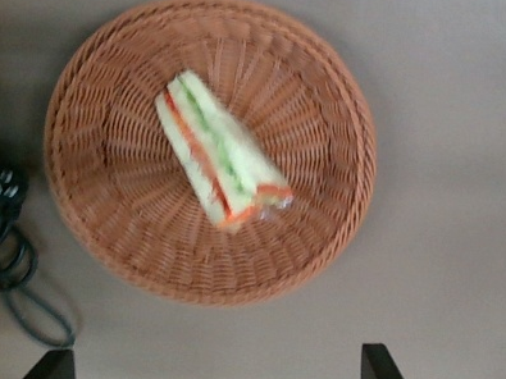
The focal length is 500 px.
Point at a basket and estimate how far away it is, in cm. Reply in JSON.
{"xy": [106, 204], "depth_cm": 48.9}
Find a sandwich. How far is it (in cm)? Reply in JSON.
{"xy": [219, 150], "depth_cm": 40.3}
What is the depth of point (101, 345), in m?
0.576
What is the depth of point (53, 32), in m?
0.452
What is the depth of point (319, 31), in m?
0.460
